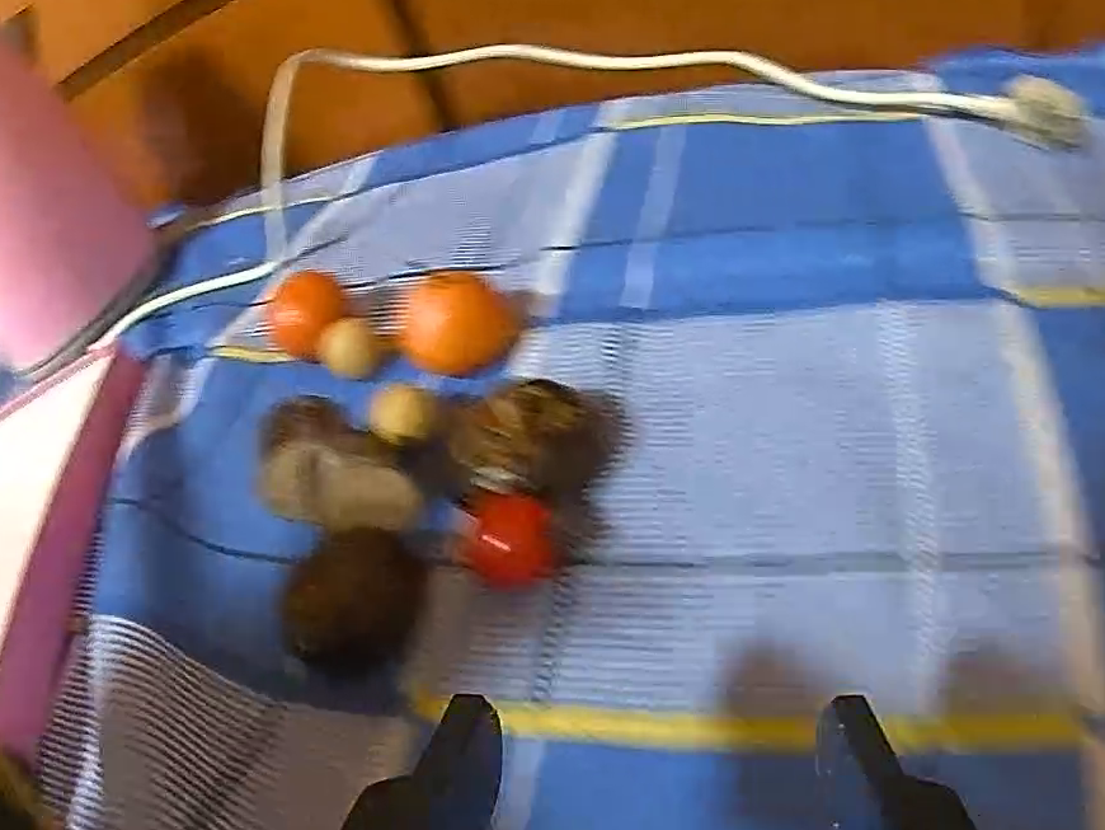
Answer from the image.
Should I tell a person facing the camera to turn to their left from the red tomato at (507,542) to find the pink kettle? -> no
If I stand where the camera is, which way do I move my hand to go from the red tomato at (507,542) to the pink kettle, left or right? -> left
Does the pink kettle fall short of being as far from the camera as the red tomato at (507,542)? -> no
